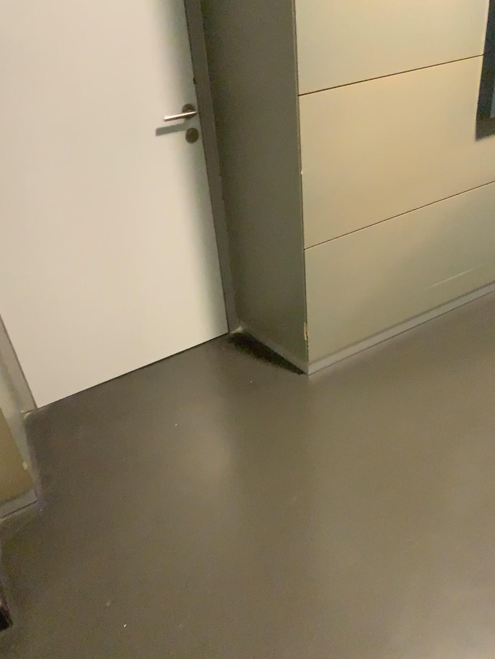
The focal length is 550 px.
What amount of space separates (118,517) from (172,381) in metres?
0.69

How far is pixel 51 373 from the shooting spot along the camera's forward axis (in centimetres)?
221

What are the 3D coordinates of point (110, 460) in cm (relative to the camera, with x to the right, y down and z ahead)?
(-48, 49, 196)

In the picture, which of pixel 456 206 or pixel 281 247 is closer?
pixel 281 247

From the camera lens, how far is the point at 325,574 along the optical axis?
1.52 m

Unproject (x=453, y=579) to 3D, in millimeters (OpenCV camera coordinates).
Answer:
(556, 689, 1476)

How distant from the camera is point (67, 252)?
2.03 m

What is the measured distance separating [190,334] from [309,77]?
4.01 feet

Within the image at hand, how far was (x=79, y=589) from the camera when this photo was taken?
155cm

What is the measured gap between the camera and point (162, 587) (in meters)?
1.53

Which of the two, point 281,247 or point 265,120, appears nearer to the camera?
point 265,120

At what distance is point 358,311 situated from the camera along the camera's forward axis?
2.26 metres

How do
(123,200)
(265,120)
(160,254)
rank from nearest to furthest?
(265,120) → (123,200) → (160,254)

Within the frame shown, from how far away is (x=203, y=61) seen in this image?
1954mm

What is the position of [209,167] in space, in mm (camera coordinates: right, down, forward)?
(-148, -613, 2176)

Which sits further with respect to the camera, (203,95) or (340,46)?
(203,95)

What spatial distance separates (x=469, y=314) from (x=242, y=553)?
5.08 feet

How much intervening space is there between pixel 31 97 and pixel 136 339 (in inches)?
40.1

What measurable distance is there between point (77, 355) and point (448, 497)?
1471mm

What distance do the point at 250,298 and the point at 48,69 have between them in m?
1.14

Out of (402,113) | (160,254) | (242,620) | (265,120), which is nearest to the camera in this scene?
(242,620)

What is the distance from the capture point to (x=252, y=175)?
1.99 metres

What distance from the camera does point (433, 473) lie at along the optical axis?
70.3 inches
